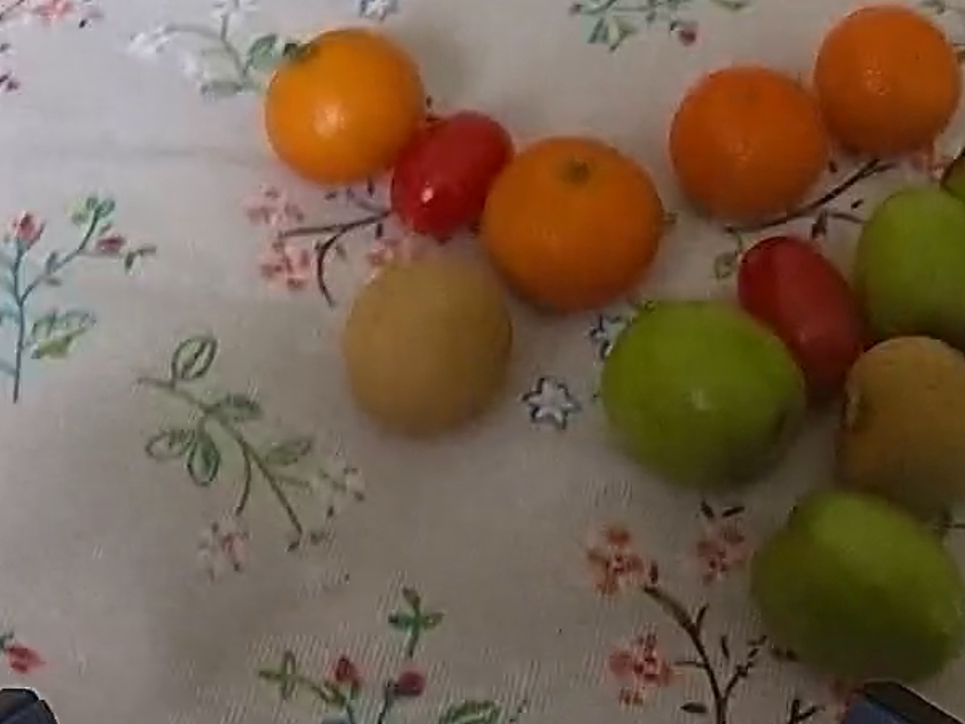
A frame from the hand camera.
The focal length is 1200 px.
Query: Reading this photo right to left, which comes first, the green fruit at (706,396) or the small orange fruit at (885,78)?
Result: the small orange fruit
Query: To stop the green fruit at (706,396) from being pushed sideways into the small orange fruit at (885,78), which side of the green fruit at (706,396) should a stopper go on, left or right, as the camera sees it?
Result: right
